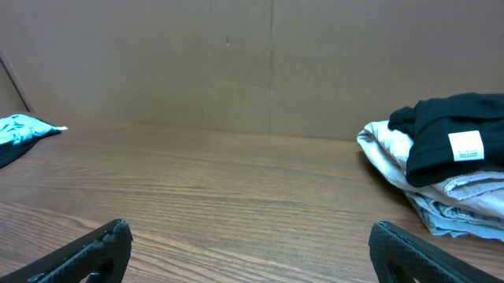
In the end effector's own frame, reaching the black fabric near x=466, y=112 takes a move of 285 millimeters to the right, 34 millimeters down and 250 millimeters forward.
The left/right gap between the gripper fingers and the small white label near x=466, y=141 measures 235 millimeters to the right.
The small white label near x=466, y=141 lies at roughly 276 millimeters from the camera.
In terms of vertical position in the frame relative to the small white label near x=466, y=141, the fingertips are further down.
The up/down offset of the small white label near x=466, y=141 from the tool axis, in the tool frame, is 45 millimeters down.
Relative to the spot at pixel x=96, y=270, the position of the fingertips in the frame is higher.
